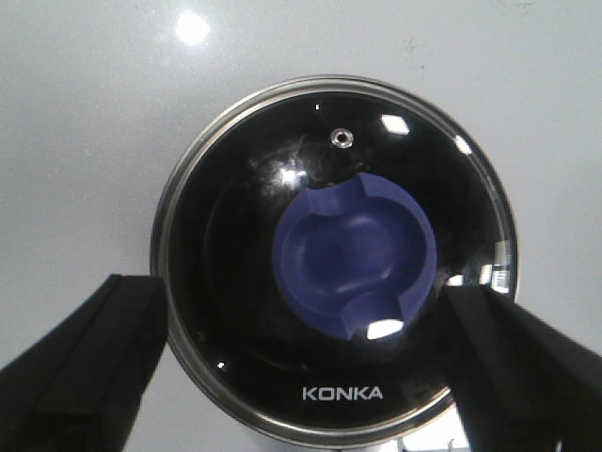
the point at [296, 292] distance from lens (mm) = 164
estimated 3D distance, the point at [436, 367] to the point at [395, 243] (mm) = 73
farthest of the point at [395, 243] and the point at [109, 313] = point at [395, 243]
larger camera distance the point at [143, 47] or the point at [436, 367] = point at [143, 47]
distance camera to the point at [79, 412] (mm) = 71
sensor-to-point at [23, 184] distance (mm) = 299
